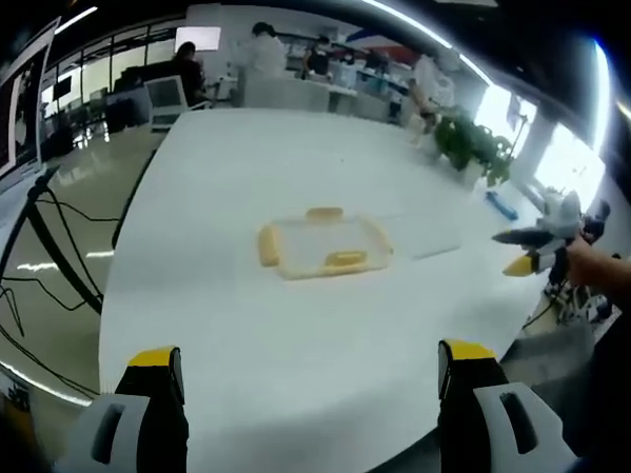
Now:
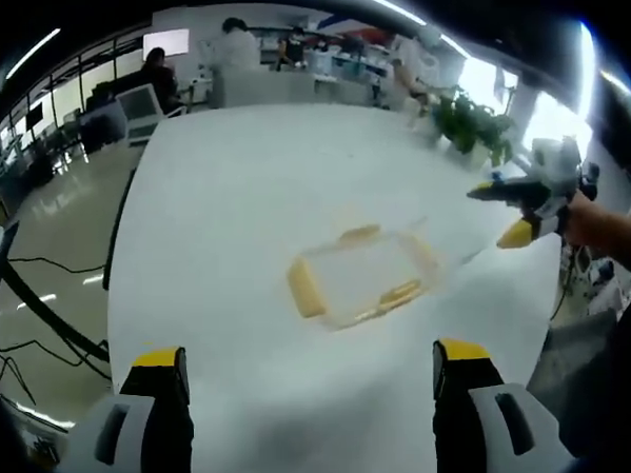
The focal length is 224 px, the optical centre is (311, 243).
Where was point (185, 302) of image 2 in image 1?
[177, 243]
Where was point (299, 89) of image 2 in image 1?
[317, 98]
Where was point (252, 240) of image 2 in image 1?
[238, 209]
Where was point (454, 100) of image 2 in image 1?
[454, 120]
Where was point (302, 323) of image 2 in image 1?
[260, 270]
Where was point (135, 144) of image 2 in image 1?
[157, 131]
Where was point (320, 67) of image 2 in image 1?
[344, 80]
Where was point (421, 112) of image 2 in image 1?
[426, 129]
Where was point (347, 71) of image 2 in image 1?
[370, 86]
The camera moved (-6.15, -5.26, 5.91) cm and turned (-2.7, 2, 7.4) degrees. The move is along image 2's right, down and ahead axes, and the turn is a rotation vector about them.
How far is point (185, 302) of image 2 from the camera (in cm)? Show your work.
In image 1: (177, 243)
Lens distortion: too large to triangulate
Estimated depth ≈ 21.2 cm
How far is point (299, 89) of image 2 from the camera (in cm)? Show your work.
In image 1: (317, 98)
Lens distortion: too large to triangulate
Estimated depth ≈ 88.4 cm
